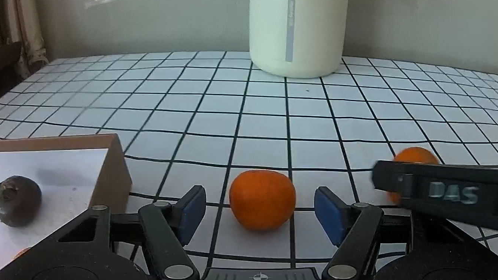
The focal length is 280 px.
Sliding the brown-edged tray at (110, 165) straight sideways out of the frame, which way is the longer trip, left or right? right
To move the brown-edged tray at (110, 165) off the picture by the shortest route, should it be slid right or left? left
